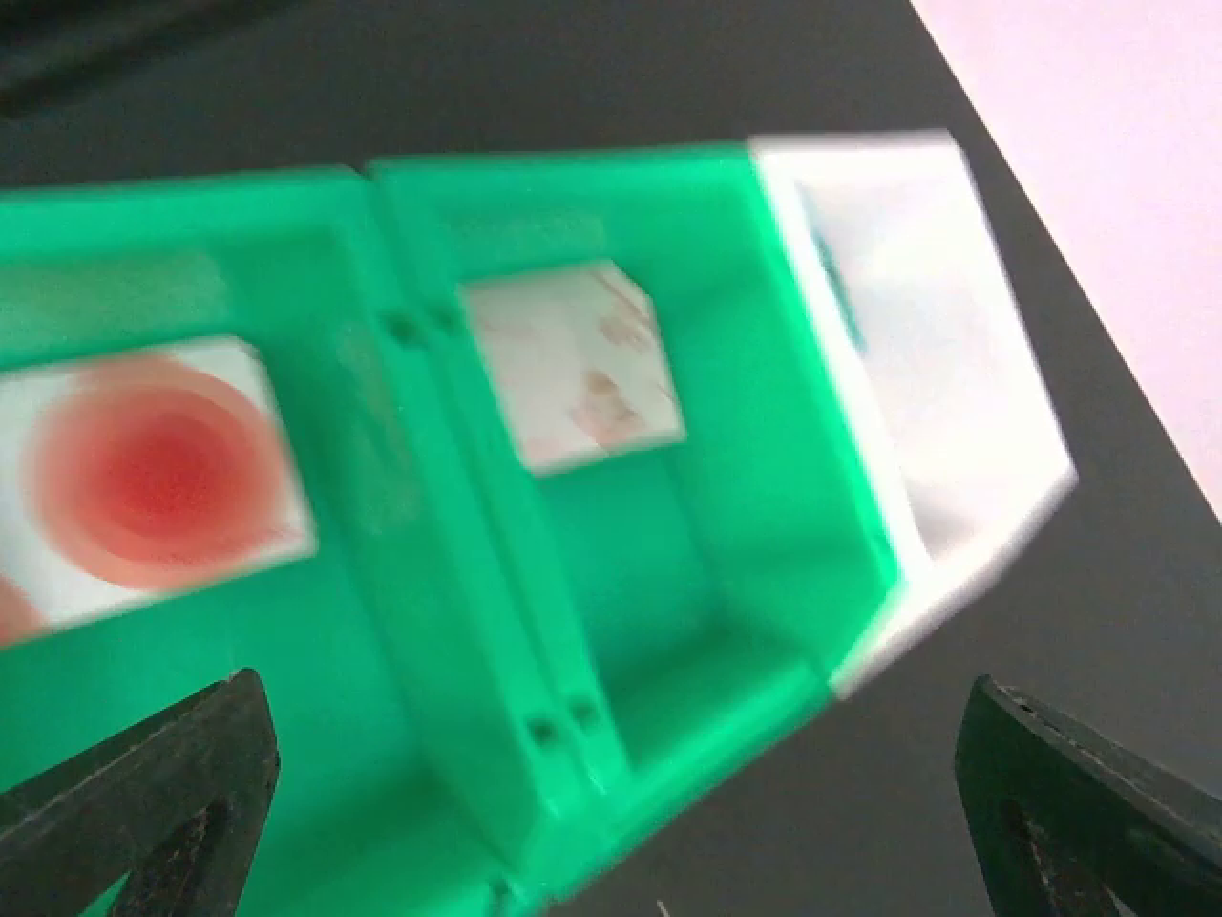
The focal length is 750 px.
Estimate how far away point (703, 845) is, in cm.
26.3
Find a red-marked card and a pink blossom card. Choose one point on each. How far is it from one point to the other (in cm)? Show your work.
Red-marked card: at (149, 486), depth ~ 17.6 cm
Pink blossom card: at (569, 342), depth ~ 24.2 cm
Offset across the image ~ 10.6 cm
Depth offset = 24.2 - 17.6 = 6.6 cm
Total distance = sqrt(offset across the image**2 + depth offset**2) = sqrt(10.6**2 + 6.6**2) = 12.5 cm
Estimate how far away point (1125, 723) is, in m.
0.429
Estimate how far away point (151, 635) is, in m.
0.186
